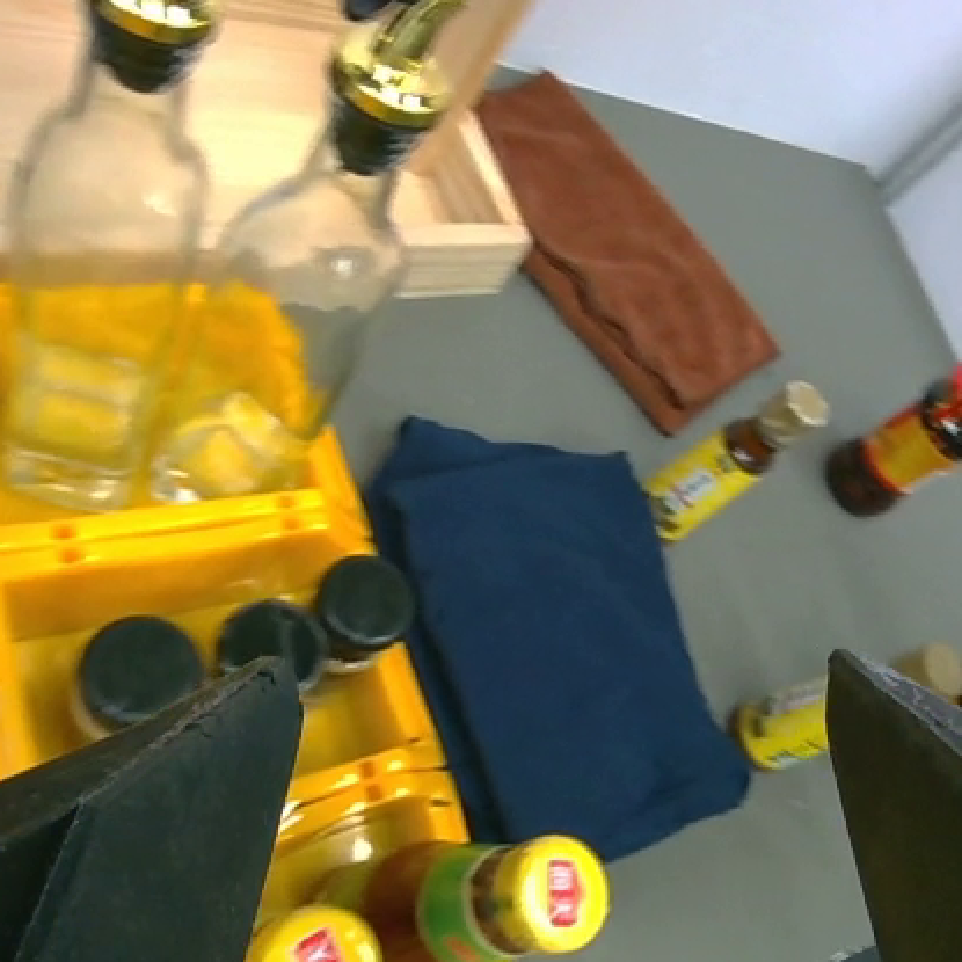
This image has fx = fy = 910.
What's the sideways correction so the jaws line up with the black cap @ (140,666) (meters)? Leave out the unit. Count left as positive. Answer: 0.143
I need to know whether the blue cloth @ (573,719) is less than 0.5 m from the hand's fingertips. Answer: Yes.
